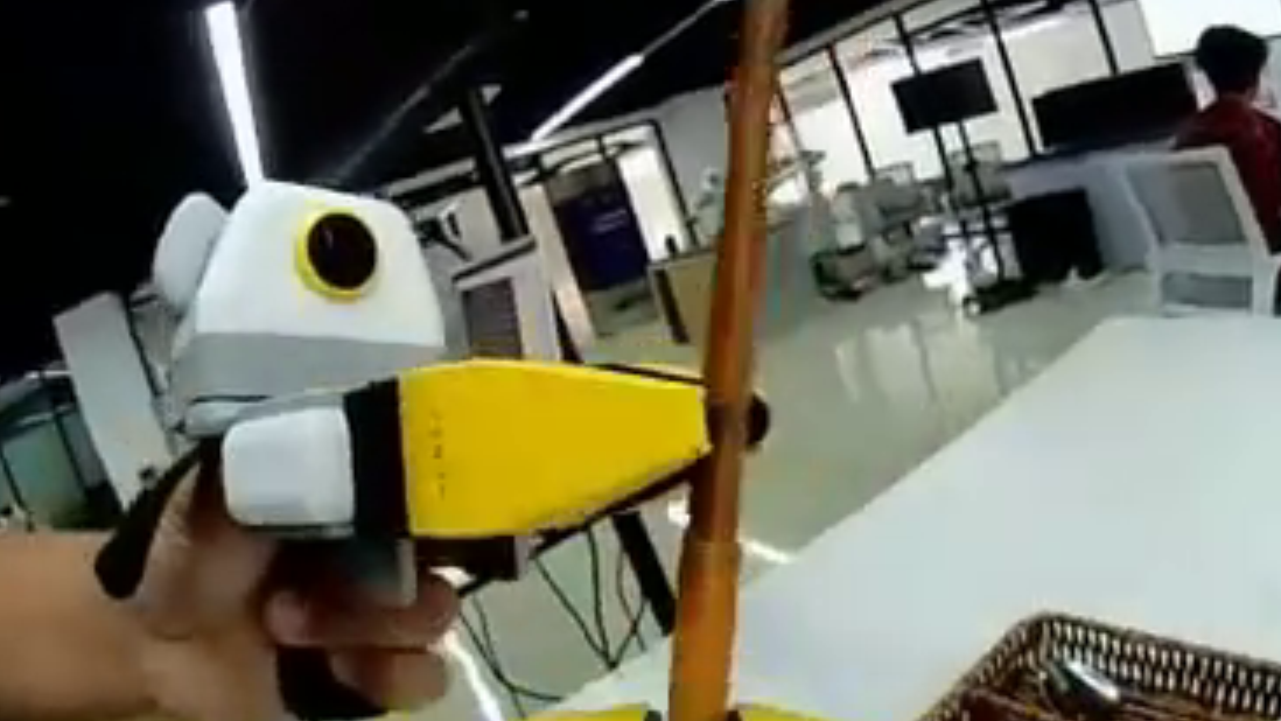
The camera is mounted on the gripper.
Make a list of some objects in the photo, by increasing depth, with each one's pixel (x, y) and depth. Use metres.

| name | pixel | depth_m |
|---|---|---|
| black monitor | [936, 99] | 4.150 |
| black monitor | [1146, 103] | 4.210 |

